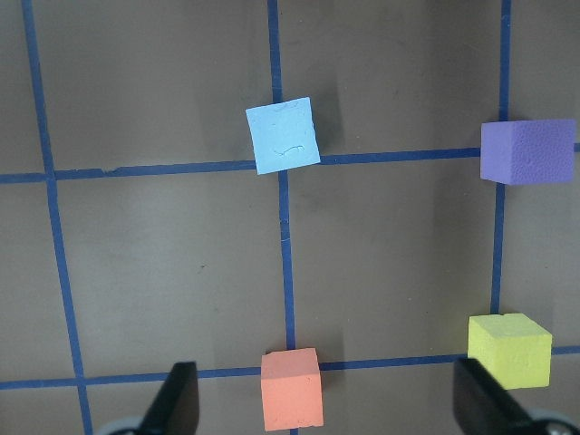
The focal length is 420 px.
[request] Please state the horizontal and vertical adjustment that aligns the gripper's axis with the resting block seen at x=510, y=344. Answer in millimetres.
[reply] 211 right / 102 down
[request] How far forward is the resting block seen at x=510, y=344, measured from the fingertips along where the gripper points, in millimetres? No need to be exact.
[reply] 262
